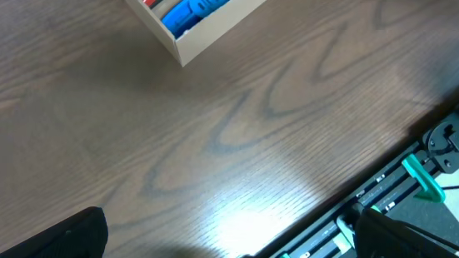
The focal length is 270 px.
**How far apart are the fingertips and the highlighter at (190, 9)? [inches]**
about 14.2 inches

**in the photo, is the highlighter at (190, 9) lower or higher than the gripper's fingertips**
higher

